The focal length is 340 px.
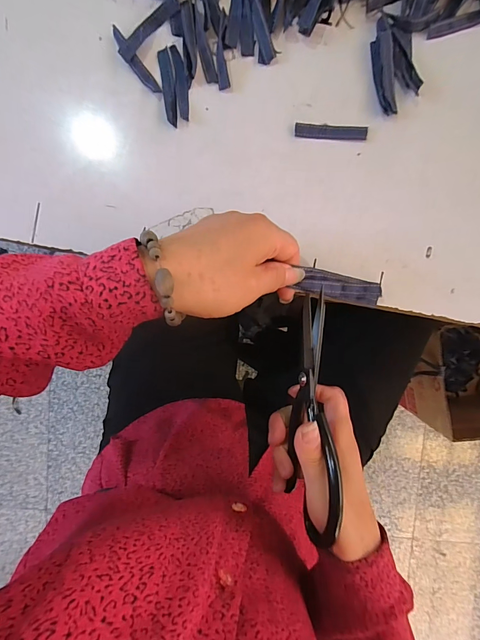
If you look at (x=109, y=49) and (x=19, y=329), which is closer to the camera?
(x=19, y=329)

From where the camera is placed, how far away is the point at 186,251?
0.199 m

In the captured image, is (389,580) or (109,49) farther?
(109,49)

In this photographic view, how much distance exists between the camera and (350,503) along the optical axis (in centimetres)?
24.8

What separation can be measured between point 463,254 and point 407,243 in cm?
4.7

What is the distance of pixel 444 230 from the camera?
0.286 metres

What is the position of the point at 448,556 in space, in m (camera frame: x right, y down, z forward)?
(0.674, 0.764, 1.109)

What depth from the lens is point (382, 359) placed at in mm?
535

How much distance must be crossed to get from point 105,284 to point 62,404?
1084 millimetres

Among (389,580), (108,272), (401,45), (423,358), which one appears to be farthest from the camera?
(423,358)

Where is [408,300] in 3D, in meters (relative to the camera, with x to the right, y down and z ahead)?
(0.141, -0.017, 0.289)

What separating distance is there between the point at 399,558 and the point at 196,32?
1418mm

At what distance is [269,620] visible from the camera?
21.5cm

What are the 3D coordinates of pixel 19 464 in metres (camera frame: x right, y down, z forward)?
(-0.725, 0.474, 1.117)

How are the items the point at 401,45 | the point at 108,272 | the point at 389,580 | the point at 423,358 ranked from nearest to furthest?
the point at 108,272 < the point at 389,580 < the point at 401,45 < the point at 423,358

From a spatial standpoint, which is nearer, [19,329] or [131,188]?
[19,329]

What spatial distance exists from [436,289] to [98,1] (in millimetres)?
359

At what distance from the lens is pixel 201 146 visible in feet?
0.922

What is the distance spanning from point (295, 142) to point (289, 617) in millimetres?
347

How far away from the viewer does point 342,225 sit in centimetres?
28.5

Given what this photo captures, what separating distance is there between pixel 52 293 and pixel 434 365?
2.769ft

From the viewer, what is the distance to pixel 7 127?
283mm

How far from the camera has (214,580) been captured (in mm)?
222
